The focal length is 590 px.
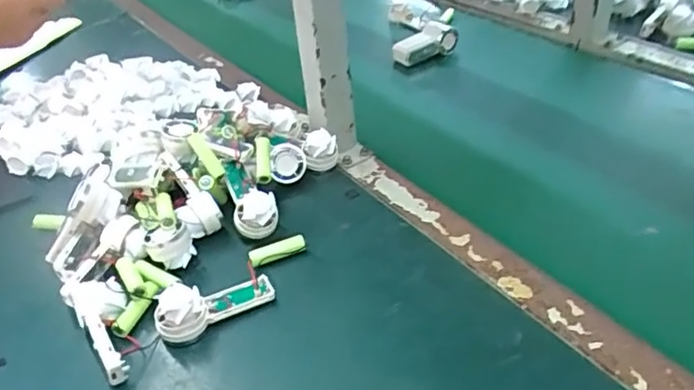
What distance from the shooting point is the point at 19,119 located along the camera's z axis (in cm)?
80.9

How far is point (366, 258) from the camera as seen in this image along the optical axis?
0.539 m

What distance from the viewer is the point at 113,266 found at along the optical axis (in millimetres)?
529

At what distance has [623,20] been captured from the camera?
2.926 ft

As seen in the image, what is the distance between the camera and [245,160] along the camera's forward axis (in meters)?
0.613

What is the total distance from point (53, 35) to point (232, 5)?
0.377 meters

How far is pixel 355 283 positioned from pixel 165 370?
0.561 feet

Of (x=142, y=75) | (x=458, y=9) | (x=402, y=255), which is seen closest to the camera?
(x=402, y=255)

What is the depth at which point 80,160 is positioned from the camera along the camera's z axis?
27.82 inches

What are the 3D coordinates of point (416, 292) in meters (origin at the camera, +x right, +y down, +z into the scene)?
(0.059, 0.082, 0.501)

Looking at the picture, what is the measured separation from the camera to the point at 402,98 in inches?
32.44

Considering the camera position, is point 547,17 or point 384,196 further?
point 547,17

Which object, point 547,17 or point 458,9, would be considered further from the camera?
point 458,9

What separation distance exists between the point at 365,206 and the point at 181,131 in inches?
8.14

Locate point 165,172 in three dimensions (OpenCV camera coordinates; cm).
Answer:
(-18.0, -2.2, 58.9)

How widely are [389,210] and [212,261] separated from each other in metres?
0.180

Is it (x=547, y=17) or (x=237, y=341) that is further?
(x=547, y=17)

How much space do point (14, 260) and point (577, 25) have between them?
0.797 metres

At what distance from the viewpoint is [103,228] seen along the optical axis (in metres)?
0.552

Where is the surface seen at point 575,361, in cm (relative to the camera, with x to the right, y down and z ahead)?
(16.6, 12.0, 42.9)

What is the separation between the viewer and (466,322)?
46.5 centimetres

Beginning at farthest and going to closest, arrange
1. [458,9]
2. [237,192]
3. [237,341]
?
[458,9] > [237,192] > [237,341]

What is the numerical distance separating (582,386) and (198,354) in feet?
0.951
